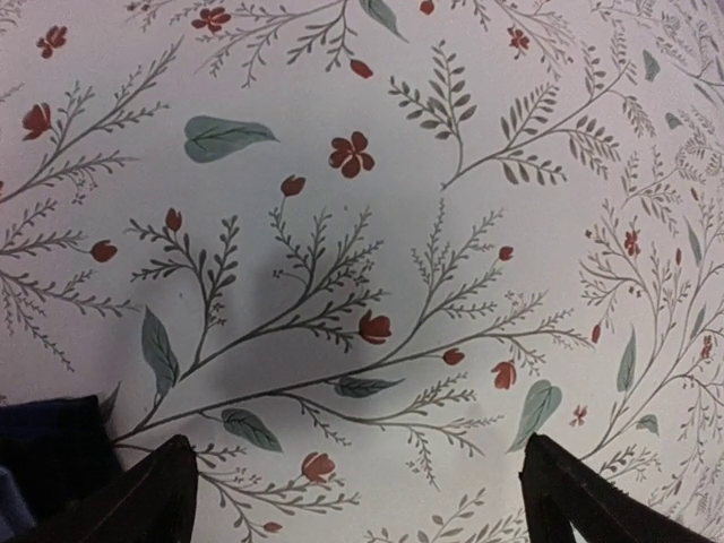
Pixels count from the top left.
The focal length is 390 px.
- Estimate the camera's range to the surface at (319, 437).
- The camera is 12.2 cm from the surface at (319, 437).
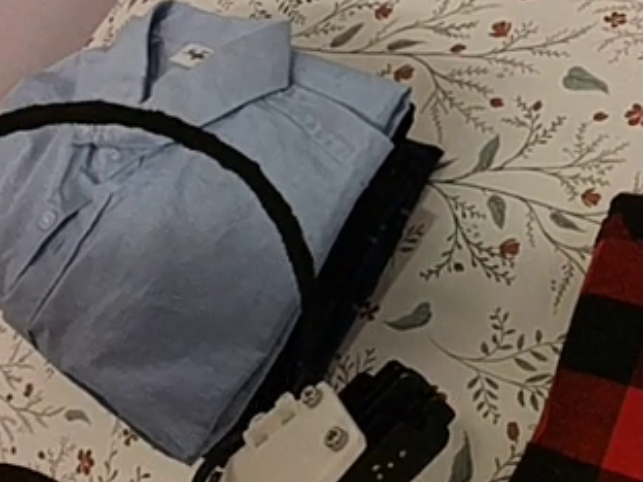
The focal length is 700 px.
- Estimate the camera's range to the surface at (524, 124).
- The camera is 40.8 cm from the surface at (524, 124).
